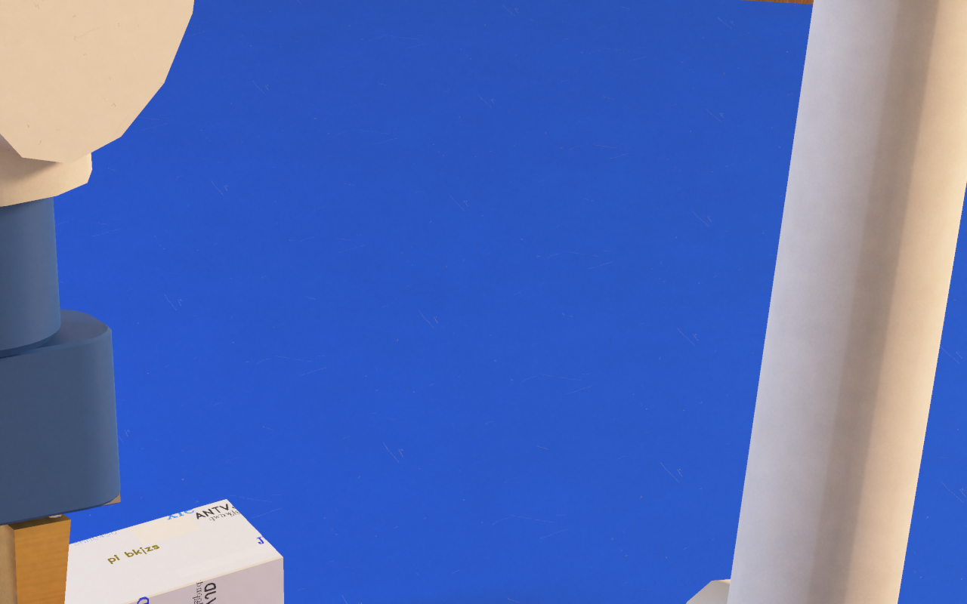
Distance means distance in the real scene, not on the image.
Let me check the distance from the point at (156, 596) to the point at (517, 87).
0.82 metres.
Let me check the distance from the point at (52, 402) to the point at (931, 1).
0.54 metres.
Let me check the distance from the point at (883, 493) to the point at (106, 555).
0.45 metres.
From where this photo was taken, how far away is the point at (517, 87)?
2.45 metres.
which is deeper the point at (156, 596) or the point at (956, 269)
The point at (956, 269).
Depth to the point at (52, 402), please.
1.01 metres.
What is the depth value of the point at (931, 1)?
1.41 metres.
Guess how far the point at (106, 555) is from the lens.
1.74 metres.
